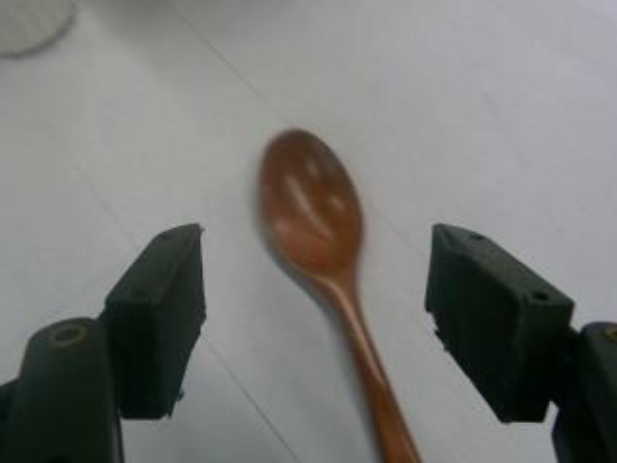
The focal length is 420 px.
estimated 3D distance, pixel (172, 128) to pixel (240, 427) (mm) ... 139
viewer distance to pixel (336, 278) (mm) ... 175
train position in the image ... No train visible
wooden spoon position in the image ... (324, 240)
